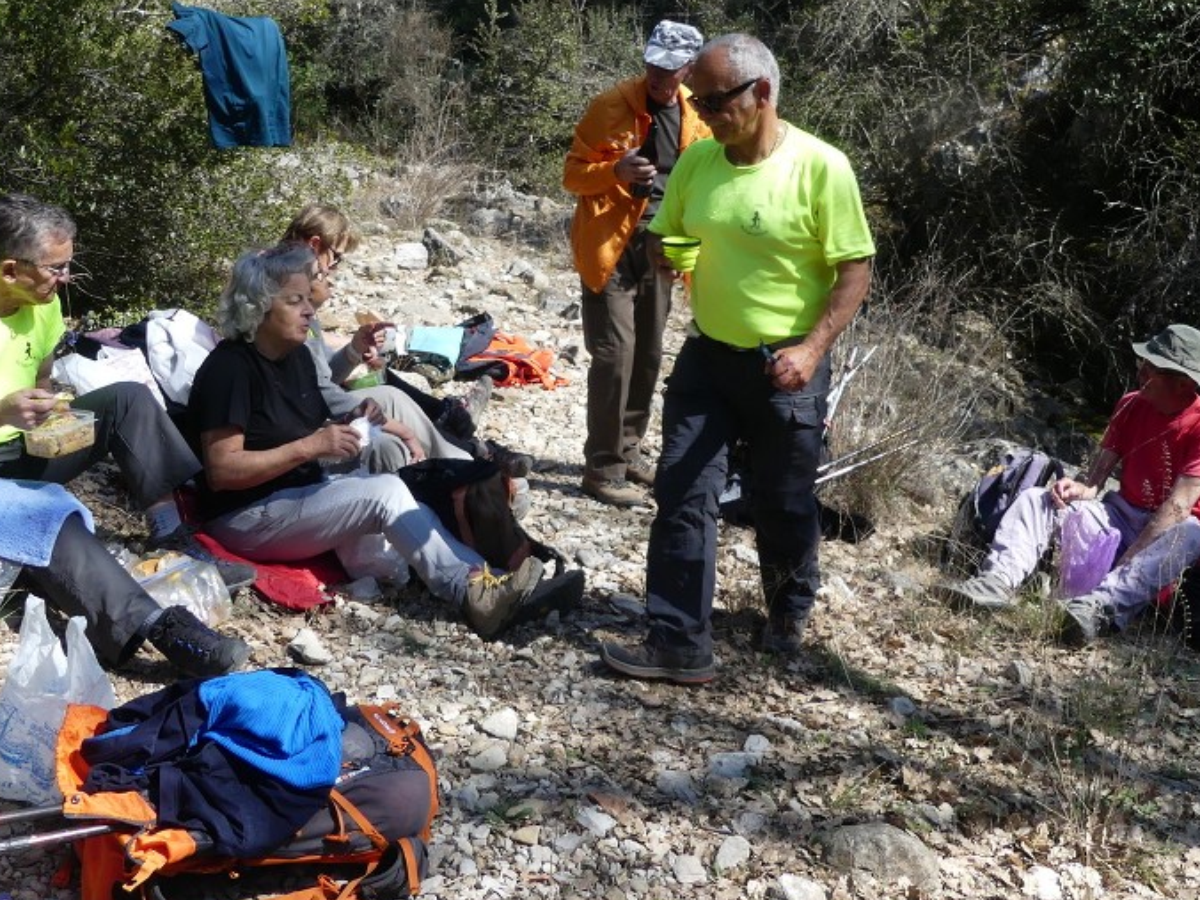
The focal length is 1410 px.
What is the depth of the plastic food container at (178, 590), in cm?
391.6
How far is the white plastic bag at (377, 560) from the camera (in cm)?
422.7
